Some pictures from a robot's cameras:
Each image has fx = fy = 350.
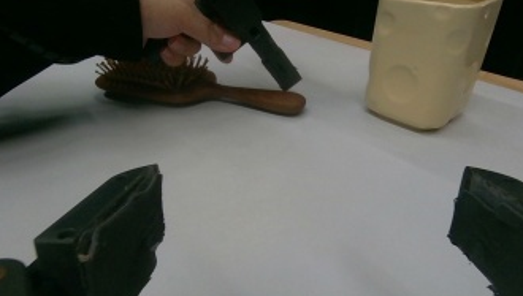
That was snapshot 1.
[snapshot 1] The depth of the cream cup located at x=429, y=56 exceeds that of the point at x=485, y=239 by 19.6 cm.
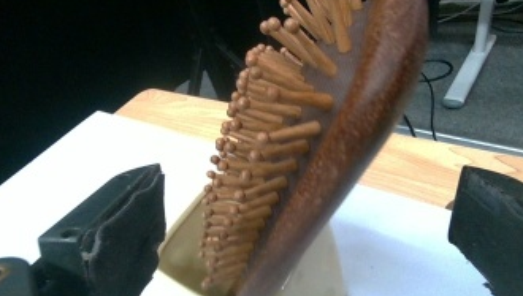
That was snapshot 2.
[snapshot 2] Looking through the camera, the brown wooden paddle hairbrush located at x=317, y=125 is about 10.4 cm away.
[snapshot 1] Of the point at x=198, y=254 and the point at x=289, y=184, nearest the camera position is the point at x=198, y=254.
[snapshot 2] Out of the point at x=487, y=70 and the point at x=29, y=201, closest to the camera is the point at x=29, y=201.
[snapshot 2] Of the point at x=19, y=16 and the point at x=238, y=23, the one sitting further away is the point at x=238, y=23.
